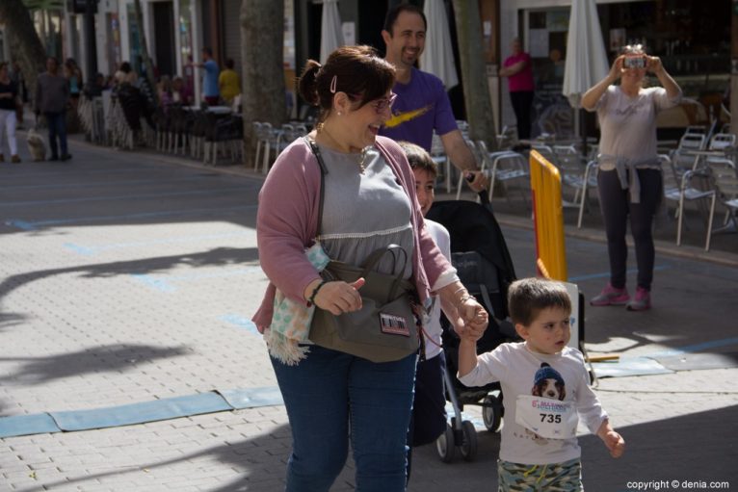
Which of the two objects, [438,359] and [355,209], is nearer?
[355,209]

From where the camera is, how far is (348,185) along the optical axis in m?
3.72

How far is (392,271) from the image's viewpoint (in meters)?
3.72

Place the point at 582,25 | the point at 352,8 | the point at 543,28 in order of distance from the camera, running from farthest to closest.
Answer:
1. the point at 352,8
2. the point at 543,28
3. the point at 582,25

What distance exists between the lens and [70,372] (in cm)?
743

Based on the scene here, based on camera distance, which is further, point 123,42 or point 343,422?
point 123,42

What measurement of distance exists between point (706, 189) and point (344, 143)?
929cm

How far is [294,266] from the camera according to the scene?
11.7ft

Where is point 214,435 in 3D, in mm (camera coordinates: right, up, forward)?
(-781, -958, 6066)

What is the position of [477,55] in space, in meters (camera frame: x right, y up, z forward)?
(1.41, 2.49, 15.67)

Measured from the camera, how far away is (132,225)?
559 inches

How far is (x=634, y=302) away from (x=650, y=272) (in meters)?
0.25

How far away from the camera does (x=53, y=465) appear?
5.64m

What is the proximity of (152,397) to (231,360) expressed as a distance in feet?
2.96

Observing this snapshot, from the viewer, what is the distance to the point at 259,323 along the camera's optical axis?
3850 mm

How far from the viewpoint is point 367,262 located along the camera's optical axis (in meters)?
3.68

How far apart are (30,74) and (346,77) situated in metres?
27.6

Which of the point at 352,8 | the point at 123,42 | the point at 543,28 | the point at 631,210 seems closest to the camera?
the point at 631,210

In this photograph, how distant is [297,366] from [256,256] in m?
7.97

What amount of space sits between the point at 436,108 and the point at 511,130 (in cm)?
1141

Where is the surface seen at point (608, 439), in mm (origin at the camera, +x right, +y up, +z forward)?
(788, -637, 3953)

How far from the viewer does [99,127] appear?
2677 centimetres

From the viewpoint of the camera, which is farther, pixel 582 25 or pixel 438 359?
pixel 582 25
